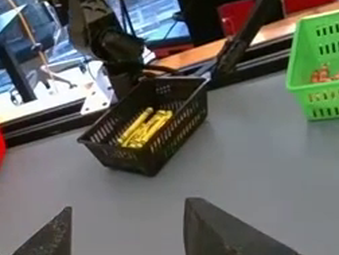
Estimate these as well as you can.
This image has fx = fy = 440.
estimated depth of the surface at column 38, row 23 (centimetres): 280.3
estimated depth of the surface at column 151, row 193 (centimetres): 50.3
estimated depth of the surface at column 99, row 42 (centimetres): 61.5
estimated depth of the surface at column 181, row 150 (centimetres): 55.9
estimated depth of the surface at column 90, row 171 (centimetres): 58.1
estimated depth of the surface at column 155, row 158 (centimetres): 52.4
